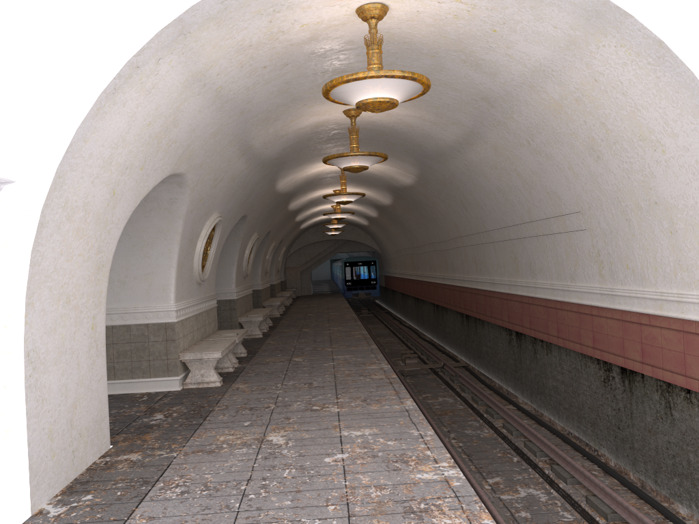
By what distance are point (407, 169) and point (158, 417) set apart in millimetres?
8133

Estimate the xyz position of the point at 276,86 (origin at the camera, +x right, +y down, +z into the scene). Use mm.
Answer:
(-858, -2056, 7080)

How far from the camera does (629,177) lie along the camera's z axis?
6188 mm

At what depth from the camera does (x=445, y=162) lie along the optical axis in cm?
1111

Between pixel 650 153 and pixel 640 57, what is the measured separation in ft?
3.63

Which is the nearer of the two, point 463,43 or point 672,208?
point 672,208

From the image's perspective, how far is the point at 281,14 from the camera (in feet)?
17.3

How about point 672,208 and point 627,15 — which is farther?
point 672,208

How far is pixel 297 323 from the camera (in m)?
17.8

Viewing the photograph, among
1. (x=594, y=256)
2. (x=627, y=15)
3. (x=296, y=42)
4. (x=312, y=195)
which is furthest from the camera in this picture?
(x=312, y=195)

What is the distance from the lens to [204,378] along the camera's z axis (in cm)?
876

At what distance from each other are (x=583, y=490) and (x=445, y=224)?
29.6ft

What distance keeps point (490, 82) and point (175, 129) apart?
3.52 meters

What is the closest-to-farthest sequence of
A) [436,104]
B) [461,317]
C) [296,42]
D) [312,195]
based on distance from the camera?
[296,42], [436,104], [461,317], [312,195]

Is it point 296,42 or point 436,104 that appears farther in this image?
point 436,104

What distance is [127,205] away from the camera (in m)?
5.97

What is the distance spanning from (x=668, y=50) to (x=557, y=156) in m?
2.84

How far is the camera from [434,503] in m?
4.14

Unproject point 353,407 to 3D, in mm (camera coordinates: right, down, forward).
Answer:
(44, 1690, 7018)

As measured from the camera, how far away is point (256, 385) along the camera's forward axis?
869 centimetres

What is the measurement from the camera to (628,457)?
7285 millimetres

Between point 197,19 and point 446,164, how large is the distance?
23.7 ft

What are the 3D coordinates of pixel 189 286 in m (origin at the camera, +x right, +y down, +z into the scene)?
(-2.53, 0.39, 9.58)
